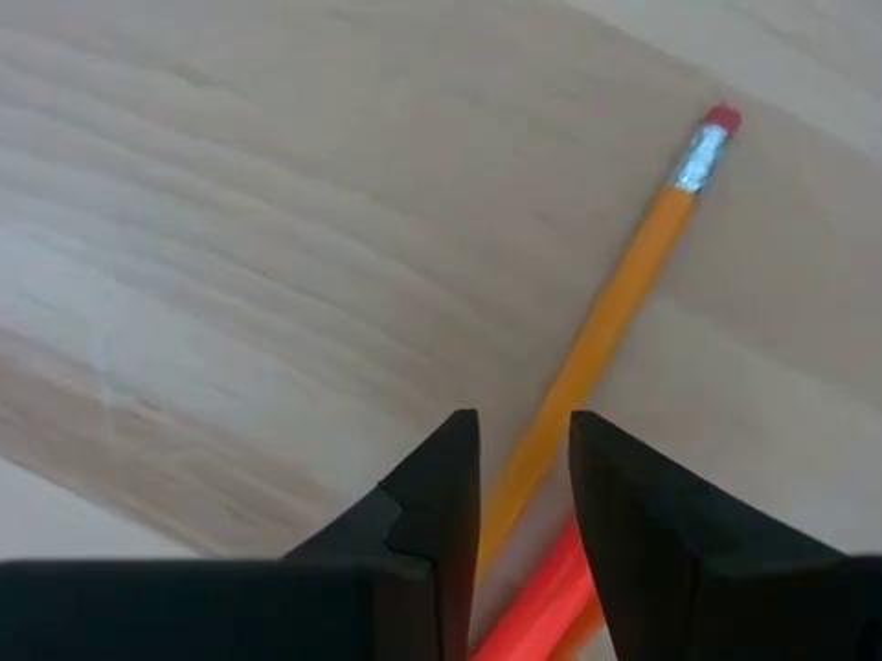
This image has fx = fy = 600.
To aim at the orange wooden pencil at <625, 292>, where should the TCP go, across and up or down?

2.1 cm to the right, then 2.2 cm up

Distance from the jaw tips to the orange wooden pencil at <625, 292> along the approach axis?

2.2 cm

